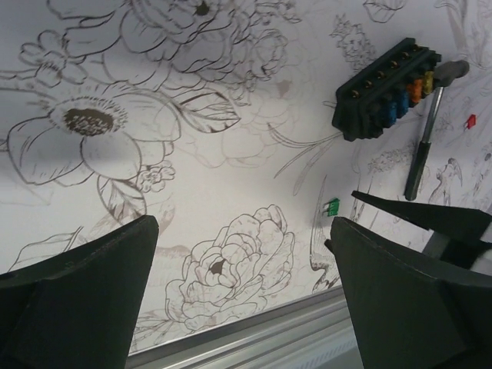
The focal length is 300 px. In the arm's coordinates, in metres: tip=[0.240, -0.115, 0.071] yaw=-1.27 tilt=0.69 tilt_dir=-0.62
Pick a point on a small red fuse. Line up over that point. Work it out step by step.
Small red fuse: pixel (472, 121)
Spot straight below the gripper: (181, 173)
Offset right in the image ≈ 0.419 m
Offset up in the image ≈ -0.025 m, ignoring height (the point only appears above the landing spot because of the viewpoint)
Image right, in the arm's axes = (cos(yaw), sin(yaw)) = (cos(-1.27), sin(-1.27)) = (0.296, -0.955)
Image up, in the arm's axes = (-sin(yaw), cos(yaw)) = (0.955, 0.296)
Move = offset right · image right + offset up · image up = 0.419 · (0.296, -0.955) + (-0.025) · (0.955, 0.296) = (0.100, -0.408) m
Target = tip + move = (0.240, -0.115) + (0.100, -0.408) = (0.340, -0.523) m
Distance to move = √(0.100² + (-0.408)²) = 0.420 m
Lined up to begin with (within 0.02 m)? 0.420 ≥ 0.02, so no
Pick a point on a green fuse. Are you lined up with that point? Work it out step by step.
Green fuse: pixel (332, 207)
Spot straight below the gripper: (181, 173)
Offset right in the image ≈ 0.157 m
Offset up in the image ≈ -0.079 m
Image right, in the arm's axes = (cos(yaw), sin(yaw)) = (cos(-1.27), sin(-1.27)) = (0.296, -0.955)
Image up, in the arm's axes = (-sin(yaw), cos(yaw)) = (0.955, 0.296)
Move = offset right · image right + offset up · image up = 0.157 · (0.296, -0.955) + (-0.079) · (0.955, 0.296) = (-0.029, -0.173) m
Target = tip + move = (0.240, -0.115) + (-0.029, -0.173) = (0.211, -0.288) m
Distance to move = √((-0.029)² + (-0.173)²) = 0.175 m
Lined up (within 0.02 m)? 0.175 ≥ 0.02, so no
